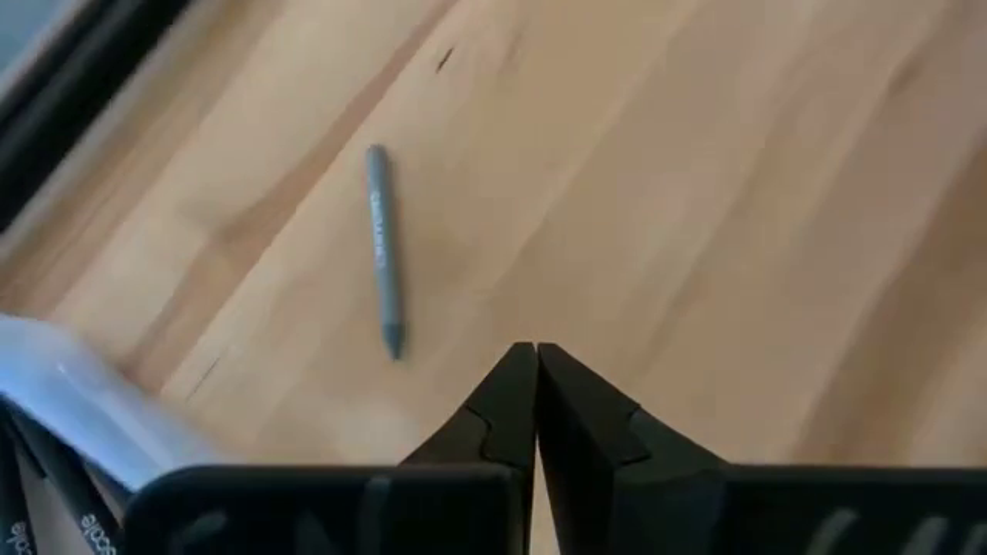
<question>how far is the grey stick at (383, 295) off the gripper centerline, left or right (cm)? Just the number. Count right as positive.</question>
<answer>-5.8</answer>
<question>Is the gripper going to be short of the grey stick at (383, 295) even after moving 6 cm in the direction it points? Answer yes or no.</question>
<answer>yes</answer>
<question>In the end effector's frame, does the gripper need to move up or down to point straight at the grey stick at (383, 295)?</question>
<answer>down</answer>
